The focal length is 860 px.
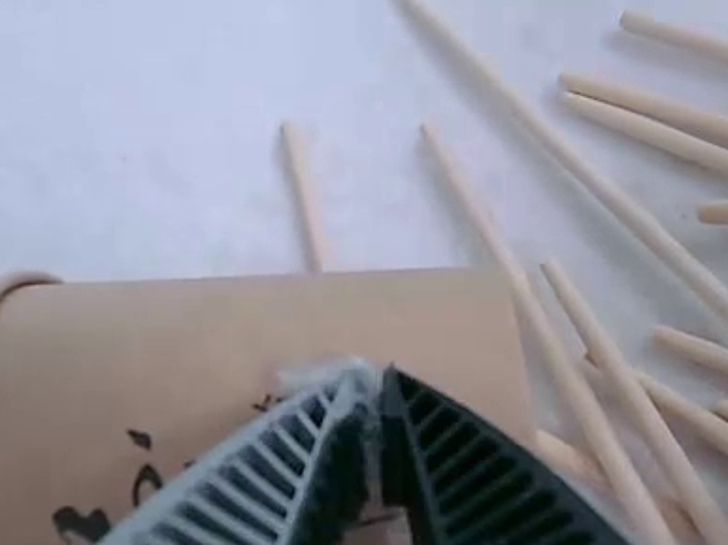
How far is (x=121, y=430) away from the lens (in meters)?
0.113

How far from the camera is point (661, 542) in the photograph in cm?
14.8

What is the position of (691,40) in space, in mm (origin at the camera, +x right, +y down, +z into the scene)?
(74, -52, 189)

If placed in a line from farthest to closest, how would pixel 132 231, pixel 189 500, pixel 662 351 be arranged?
pixel 132 231 → pixel 662 351 → pixel 189 500

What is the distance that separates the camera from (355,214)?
0.187 m

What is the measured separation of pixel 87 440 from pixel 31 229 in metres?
0.100

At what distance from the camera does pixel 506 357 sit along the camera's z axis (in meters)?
0.134

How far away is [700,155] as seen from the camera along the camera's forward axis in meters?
0.177

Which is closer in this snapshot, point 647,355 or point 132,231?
point 647,355

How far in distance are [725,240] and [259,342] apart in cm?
10.2

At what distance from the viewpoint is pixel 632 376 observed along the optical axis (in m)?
0.160

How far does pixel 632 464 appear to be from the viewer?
15.6 cm

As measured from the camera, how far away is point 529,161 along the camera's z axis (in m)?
0.185

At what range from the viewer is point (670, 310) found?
0.553ft

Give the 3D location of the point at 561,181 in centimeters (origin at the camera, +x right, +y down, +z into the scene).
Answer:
(4.2, -1.9, 18.2)

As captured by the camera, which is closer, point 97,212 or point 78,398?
point 78,398

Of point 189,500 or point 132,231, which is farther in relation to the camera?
point 132,231

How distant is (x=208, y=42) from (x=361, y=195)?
5.9cm

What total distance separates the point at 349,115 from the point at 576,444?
0.088 m

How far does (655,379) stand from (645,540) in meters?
0.030

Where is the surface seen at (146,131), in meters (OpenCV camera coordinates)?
(-0.052, -0.034, 0.204)

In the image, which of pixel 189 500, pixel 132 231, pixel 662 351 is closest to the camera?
pixel 189 500

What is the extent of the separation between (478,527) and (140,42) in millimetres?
160
